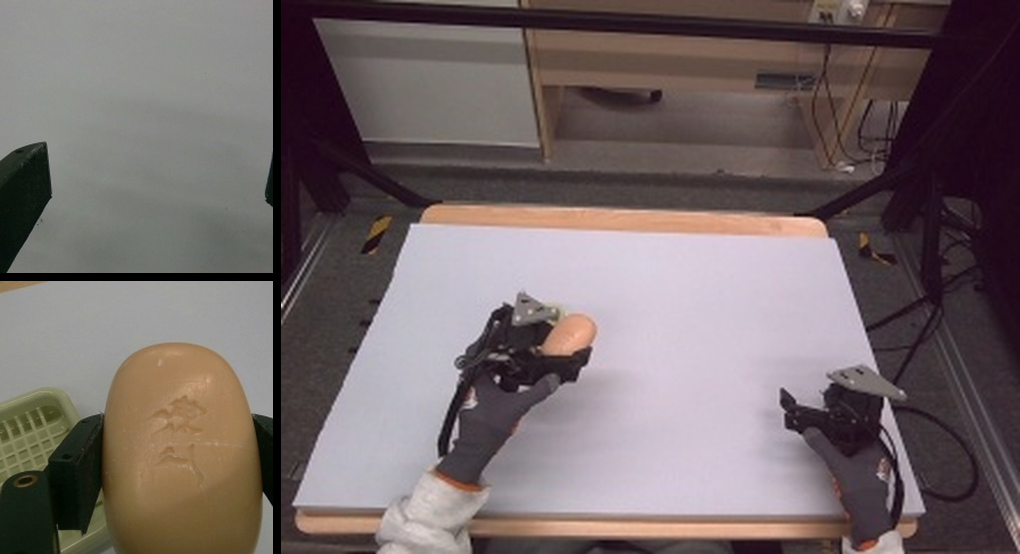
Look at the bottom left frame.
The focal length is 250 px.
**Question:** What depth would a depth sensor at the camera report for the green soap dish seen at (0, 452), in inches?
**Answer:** That's 7.4 inches.

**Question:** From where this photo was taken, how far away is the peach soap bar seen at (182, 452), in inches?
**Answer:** Close to 2.9 inches.

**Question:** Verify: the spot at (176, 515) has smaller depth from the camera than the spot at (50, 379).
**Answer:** yes

